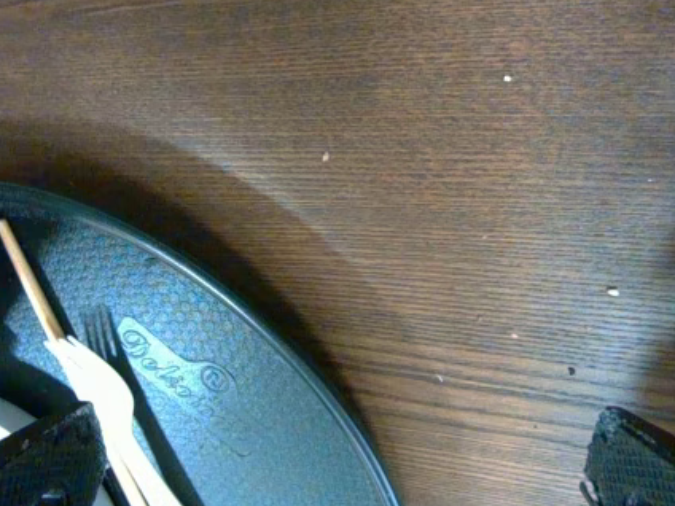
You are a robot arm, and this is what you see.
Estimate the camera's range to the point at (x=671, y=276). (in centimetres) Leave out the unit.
16.3

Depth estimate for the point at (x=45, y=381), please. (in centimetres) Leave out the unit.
27.7

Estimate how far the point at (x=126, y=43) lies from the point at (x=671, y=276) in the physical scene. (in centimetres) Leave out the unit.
20.8

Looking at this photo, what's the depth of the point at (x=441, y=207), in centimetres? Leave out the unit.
17.9

